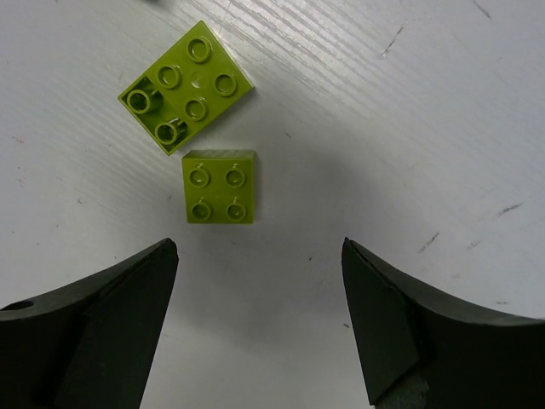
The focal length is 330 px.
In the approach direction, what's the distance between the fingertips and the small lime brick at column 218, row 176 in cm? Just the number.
2.4
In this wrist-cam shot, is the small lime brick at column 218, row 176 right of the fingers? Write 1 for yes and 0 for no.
0
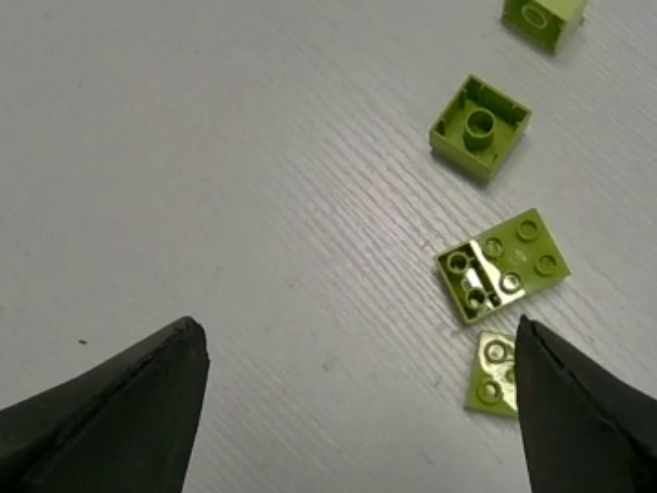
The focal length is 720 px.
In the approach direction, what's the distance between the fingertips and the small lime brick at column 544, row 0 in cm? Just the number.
19.5
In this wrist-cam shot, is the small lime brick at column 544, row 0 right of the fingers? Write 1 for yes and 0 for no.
1
